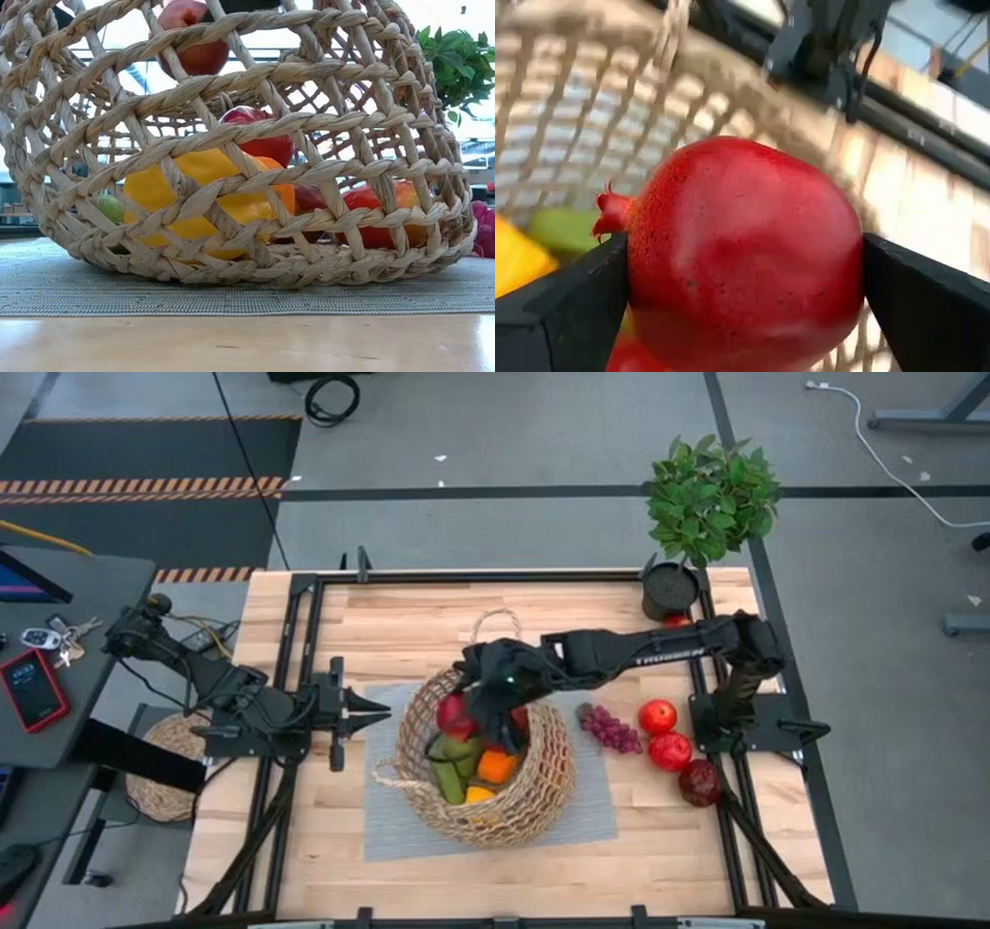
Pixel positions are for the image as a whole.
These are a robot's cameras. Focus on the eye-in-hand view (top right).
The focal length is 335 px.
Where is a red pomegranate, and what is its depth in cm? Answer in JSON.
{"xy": [745, 253], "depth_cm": 8.5}
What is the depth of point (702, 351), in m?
0.086
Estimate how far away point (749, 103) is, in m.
0.203
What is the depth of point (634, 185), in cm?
30.4
